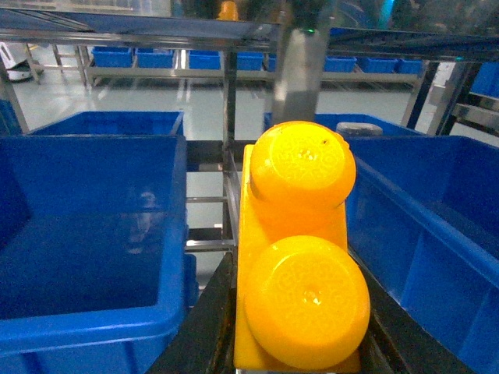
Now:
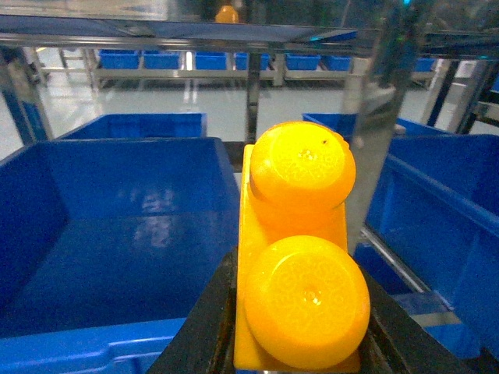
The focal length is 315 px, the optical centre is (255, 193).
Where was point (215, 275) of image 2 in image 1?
on the gripper
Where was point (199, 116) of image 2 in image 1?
[177, 114]
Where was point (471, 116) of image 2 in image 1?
[450, 118]
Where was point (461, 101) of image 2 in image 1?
[440, 103]
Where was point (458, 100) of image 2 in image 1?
[438, 101]
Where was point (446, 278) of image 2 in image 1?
[397, 280]
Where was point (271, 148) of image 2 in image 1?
moved
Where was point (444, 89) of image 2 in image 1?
[422, 91]
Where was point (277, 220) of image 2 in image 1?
moved
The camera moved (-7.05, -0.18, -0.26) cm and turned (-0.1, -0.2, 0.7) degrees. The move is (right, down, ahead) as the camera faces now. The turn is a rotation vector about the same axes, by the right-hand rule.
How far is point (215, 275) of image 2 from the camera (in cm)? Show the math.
Same point in image 1: it moves with the camera, so can't triangulate
Estimated depth ~ 7.5 cm
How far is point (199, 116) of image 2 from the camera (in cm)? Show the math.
Same point in image 1: (177, 114)
Lens distortion: small
With the camera's turn undone = (177, 114) rotated by (0.1, 0.2, -0.7) degrees = (177, 114)
Shift in x = 177 - 199 = -22 px
Pixels from centre = 177 - 255 = -78 px
Depth = (focal length * move right - pixels from centre * move ahead) / shift = (315 * (-7.05) - (-78) * (-0.26)) / (-22) = (-2220.75 - 20.28) / (-22) = -2241.03 / (-22) = 101.9 cm
